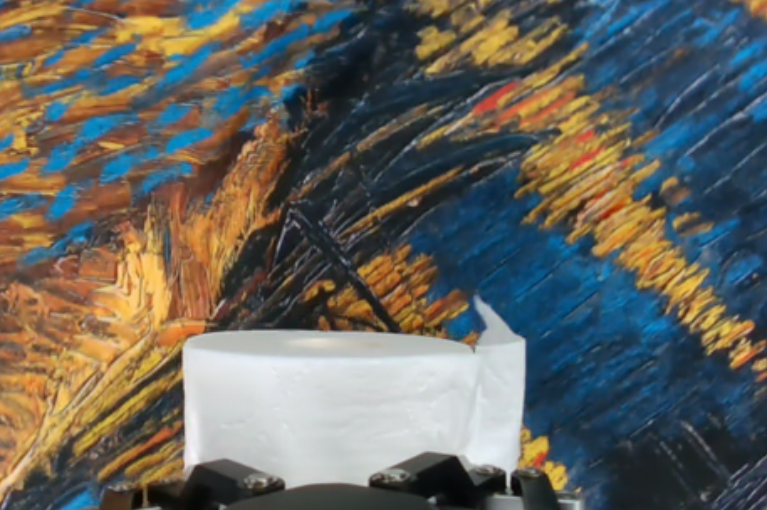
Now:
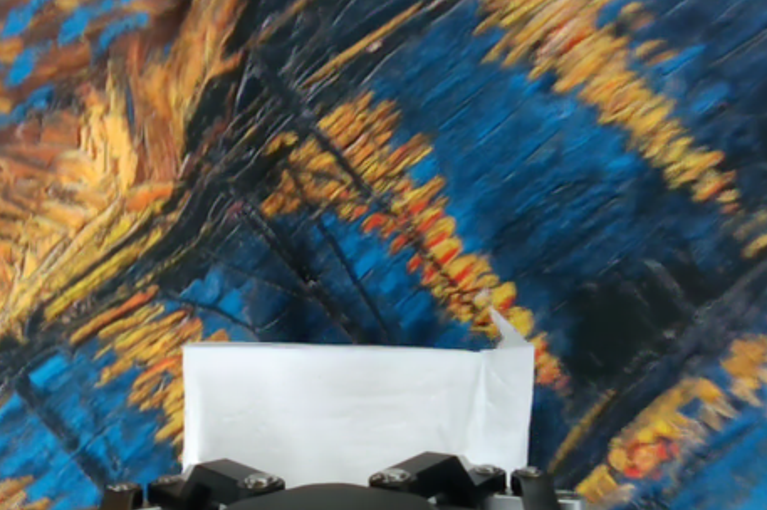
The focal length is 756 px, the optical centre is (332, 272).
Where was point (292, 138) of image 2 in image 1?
[330, 285]
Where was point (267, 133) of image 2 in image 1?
[305, 280]
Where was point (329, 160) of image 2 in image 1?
[367, 307]
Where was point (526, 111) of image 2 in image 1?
[563, 272]
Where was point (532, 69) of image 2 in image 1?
[570, 233]
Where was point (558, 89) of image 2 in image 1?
[595, 253]
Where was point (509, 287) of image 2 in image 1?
[542, 442]
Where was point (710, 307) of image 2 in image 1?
[744, 472]
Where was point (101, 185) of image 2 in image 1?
[134, 319]
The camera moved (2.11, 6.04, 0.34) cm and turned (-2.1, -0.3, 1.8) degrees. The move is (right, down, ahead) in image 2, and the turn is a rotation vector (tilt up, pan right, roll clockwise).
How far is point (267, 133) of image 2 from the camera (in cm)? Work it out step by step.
Match in image 1: (305, 280)
Lens distortion: small
With the camera's turn undone = (305, 280) rotated by (2.1, 0.3, -1.8) degrees = (309, 253)
Disparity in y = 253 - 133 = 120 px
Pixels from centre = 253 - 272 = -19 px
Depth = (focal length * move down - pixels from centre * move ahead) / disparity = (756 * 6.04 - (-19) * 0.34) / 120 = (4566.24 - (-6.46)) / 120 = 4572.7 / 120 = 38.1 cm
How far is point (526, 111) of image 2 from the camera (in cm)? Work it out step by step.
Match in image 1: (563, 272)
Lens distortion: small
With the camera's turn undone = (563, 272) rotated by (2.1, 0.3, -1.8) degrees = (567, 237)
Disparity in y = 237 - 111 = 126 px
Pixels from centre = 237 - 272 = -35 px
Depth = (focal length * move down - pixels from centre * move ahead) / disparity = (756 * 6.04 - (-35) * 0.34) / 126 = (4566.24 - (-11.9)) / 126 = 4578.14 / 126 = 36.3 cm
